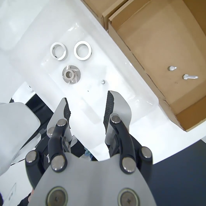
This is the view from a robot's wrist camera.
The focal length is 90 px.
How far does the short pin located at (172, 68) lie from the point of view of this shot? 25.2 cm
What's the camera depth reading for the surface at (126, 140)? 7.5 cm
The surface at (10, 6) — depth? 22.5 cm
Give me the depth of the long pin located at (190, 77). 25.8 cm
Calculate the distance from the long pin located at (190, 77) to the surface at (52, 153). 35.2 cm
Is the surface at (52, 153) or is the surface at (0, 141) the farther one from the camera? the surface at (0, 141)
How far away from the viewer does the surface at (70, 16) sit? 23.2 cm
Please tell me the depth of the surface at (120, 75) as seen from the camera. 27.4 cm
